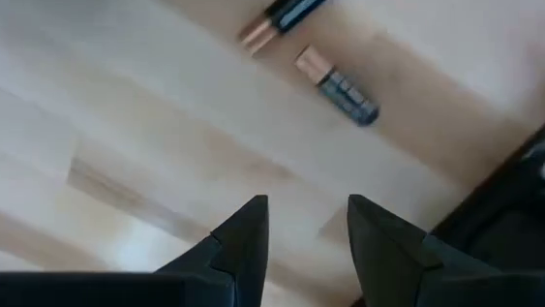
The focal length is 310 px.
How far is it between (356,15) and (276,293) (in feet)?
0.615

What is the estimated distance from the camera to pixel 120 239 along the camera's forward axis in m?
0.219

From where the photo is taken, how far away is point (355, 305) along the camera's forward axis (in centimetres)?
22.1

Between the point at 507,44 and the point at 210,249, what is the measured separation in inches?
6.24

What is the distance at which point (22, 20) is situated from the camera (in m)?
0.161

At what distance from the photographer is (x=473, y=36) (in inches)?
5.60

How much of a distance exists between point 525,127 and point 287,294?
178 millimetres

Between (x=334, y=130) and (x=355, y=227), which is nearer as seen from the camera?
(x=355, y=227)

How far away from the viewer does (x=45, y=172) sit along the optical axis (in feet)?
0.660

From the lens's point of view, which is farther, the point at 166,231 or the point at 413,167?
the point at 166,231

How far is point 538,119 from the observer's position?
0.154 metres

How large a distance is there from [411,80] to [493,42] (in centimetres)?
3.8

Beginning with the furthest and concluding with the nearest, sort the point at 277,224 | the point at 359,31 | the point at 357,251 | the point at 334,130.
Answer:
the point at 277,224, the point at 334,130, the point at 359,31, the point at 357,251

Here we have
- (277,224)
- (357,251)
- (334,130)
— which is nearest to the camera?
(357,251)

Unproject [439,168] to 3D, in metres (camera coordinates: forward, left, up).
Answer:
(0.171, -0.092, -0.008)

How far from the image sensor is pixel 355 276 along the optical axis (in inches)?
8.31

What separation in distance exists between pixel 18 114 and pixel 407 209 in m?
0.236

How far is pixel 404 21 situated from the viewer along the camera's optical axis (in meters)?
0.143

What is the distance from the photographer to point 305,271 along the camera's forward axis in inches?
8.41

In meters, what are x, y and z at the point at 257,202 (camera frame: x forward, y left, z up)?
(0.098, 0.004, -0.015)

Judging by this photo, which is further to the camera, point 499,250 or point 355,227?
point 499,250

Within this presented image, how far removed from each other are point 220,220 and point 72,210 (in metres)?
0.103

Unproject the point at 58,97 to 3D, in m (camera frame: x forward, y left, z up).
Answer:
(0.177, 0.121, 0.032)
